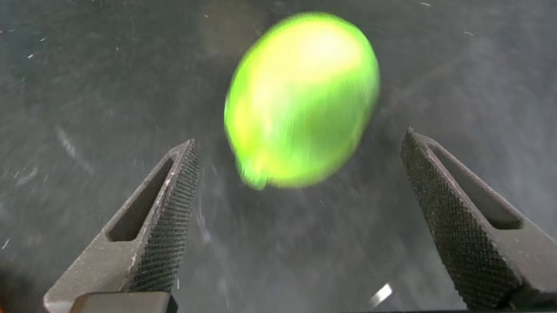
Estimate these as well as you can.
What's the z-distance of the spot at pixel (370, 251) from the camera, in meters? Estimated at 0.204 meters.
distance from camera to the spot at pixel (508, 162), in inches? It's about 9.2 inches away.
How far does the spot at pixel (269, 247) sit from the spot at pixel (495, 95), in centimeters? Looks like 20.0 centimeters.
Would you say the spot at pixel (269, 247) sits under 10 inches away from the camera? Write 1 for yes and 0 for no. 1
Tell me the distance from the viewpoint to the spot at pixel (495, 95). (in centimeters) That's 21.9 centimeters.
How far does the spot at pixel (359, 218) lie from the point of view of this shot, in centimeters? About 19.8 centimeters from the camera.
